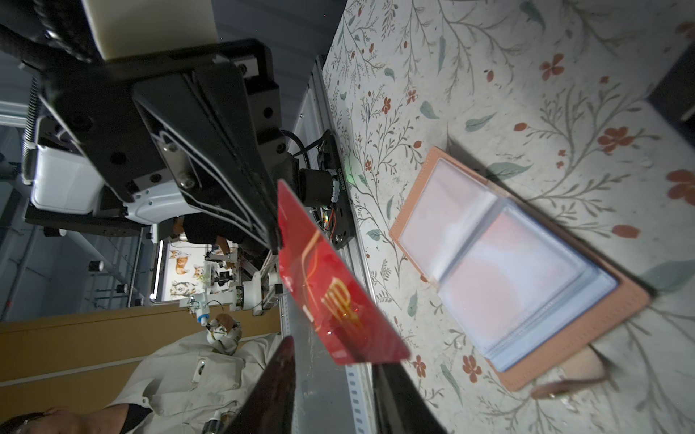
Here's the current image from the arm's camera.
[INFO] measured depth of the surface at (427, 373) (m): 0.243
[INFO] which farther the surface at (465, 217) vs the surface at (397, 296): surface at (397, 296)
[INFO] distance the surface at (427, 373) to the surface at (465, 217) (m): 0.154
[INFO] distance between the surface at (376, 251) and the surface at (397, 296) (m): 0.062
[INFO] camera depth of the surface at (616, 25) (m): 0.132
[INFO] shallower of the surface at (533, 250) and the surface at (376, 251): surface at (533, 250)
